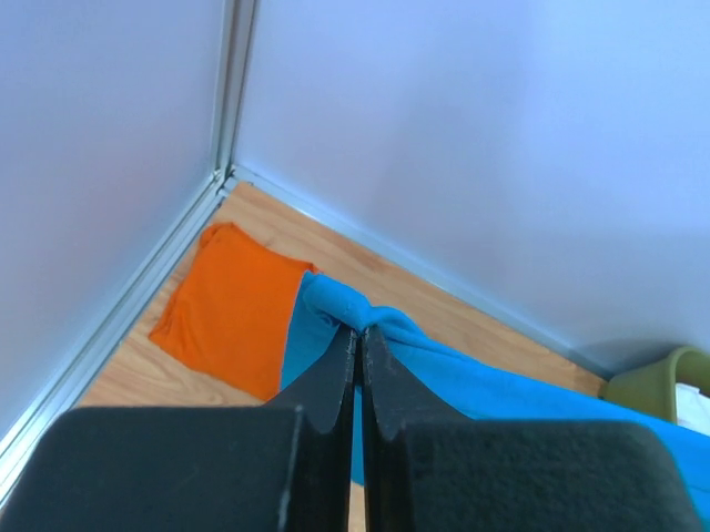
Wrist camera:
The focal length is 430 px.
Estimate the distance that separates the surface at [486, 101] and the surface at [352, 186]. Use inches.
around 10.4 in
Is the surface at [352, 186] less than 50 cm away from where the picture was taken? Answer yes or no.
no
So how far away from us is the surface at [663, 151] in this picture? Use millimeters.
around 477 mm
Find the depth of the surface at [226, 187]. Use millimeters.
around 748 mm
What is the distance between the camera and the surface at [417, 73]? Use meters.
around 0.507 m
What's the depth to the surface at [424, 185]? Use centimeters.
around 64.6 cm
